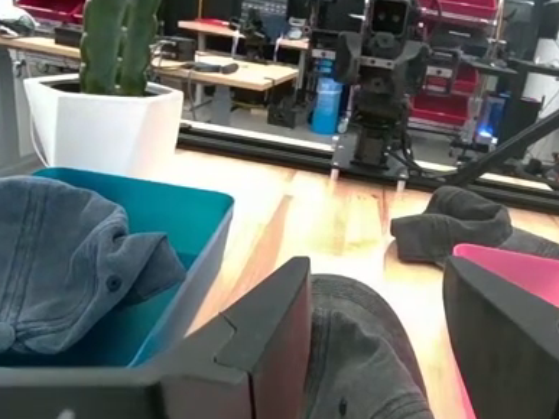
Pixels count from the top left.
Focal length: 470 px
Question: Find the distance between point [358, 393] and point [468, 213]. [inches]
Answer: That's roughly 15.1 in.

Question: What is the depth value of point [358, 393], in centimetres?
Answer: Around 26.8 cm.

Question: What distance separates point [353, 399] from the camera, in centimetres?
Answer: I'd say 26.9 cm.

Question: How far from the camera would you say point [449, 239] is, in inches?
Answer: It's roughly 20.4 in from the lens.

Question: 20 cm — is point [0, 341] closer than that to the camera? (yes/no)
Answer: No.

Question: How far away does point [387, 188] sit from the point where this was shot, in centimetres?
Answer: About 75.9 cm.

